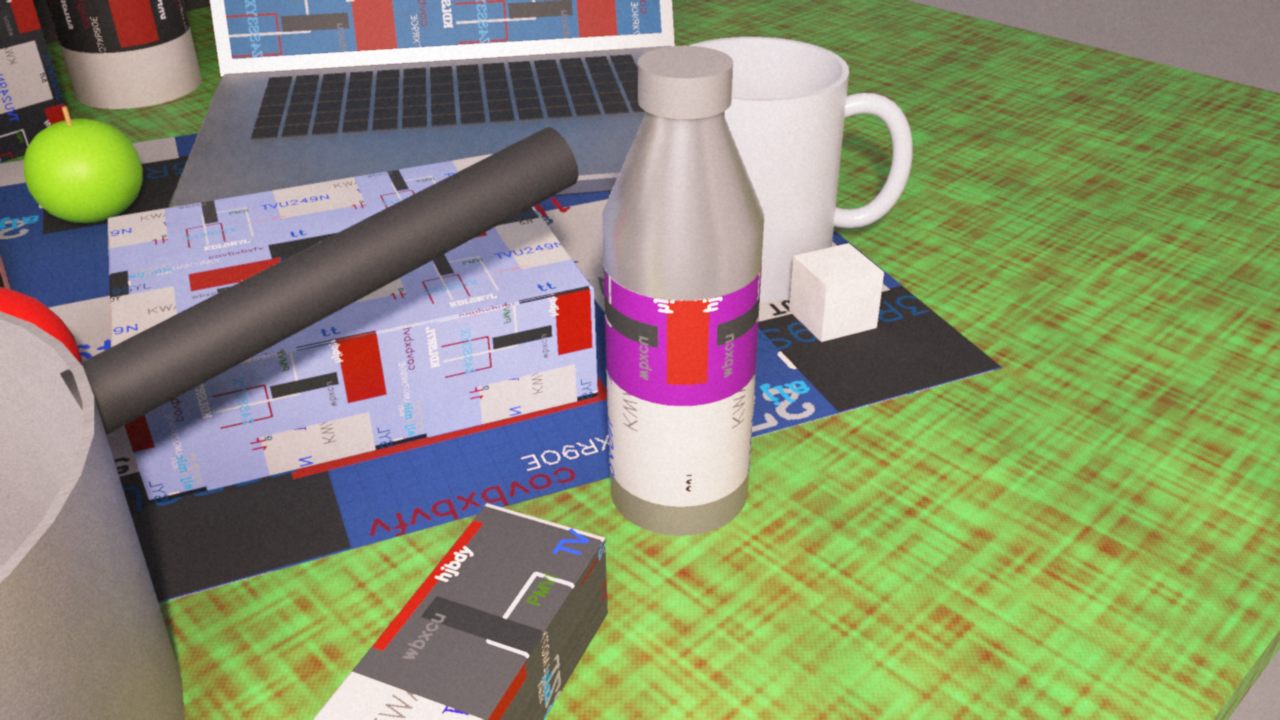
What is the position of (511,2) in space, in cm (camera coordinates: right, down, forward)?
(-9.6, -26.6, 83.6)

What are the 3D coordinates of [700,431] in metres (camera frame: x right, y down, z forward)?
(0.022, 0.026, 0.401)

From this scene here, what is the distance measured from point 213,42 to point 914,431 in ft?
2.281

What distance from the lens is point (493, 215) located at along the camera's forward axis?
37.3cm

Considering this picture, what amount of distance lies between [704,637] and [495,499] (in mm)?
107

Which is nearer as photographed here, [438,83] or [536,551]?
[536,551]

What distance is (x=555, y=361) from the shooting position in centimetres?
48.3

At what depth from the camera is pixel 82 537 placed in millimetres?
283

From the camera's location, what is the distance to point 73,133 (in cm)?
61.7

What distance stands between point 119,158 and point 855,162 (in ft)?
1.425

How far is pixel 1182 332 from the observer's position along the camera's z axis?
0.543 meters

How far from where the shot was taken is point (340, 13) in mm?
819

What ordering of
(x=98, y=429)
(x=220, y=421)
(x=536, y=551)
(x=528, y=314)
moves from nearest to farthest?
(x=98, y=429) → (x=536, y=551) → (x=220, y=421) → (x=528, y=314)

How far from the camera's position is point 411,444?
47.6 centimetres

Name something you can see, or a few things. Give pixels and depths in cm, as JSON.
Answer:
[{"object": "cube", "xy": [835, 292], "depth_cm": 52.6}, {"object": "box", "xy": [362, 359], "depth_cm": 44.6}]

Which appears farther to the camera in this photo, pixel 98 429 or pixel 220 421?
pixel 220 421

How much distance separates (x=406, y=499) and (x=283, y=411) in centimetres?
6.0

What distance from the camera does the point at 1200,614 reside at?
0.393 m
